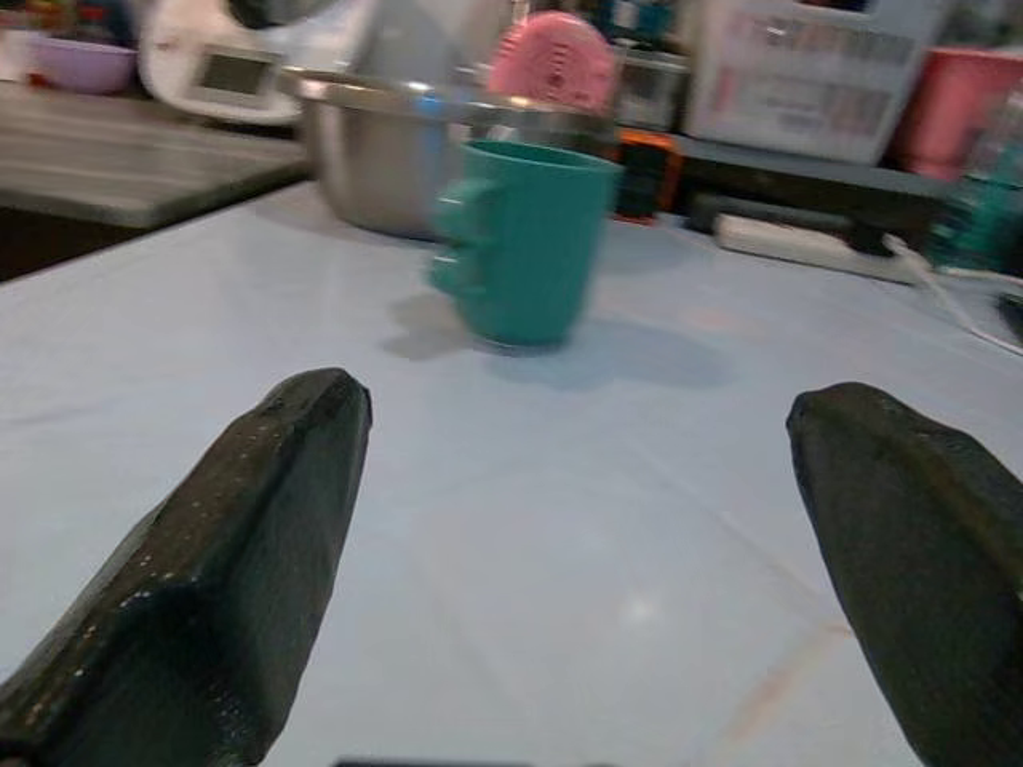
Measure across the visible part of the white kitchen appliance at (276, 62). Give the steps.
Physical size: about 28.6 cm
Endpoints: (139, 62), (352, 62)
Apparent size = 352 - 139 = 213 px
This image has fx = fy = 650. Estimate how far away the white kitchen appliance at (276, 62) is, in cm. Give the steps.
Distance from the camera = focal length * physical size / apparent size = 650 * 28.6 / 213 = 87.3 cm
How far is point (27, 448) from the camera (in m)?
0.215
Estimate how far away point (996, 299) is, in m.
0.562
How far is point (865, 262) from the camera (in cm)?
59.6
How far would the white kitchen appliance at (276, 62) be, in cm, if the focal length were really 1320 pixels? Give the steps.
Distance from the camera = focal length * physical size / apparent size = 1320 * 28.6 / 213 = 177.2 cm
